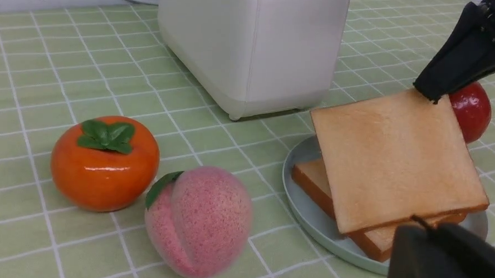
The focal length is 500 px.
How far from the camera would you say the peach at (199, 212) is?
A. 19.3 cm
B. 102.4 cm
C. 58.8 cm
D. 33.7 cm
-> D.
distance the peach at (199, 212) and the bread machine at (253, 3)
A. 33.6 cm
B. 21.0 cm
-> B.
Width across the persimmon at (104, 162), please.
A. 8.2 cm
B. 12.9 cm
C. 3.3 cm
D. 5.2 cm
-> A.
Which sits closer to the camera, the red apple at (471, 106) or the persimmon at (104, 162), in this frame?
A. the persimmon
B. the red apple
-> A.
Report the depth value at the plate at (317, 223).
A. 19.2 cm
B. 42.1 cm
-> B.
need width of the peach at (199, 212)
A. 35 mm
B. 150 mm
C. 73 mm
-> C.
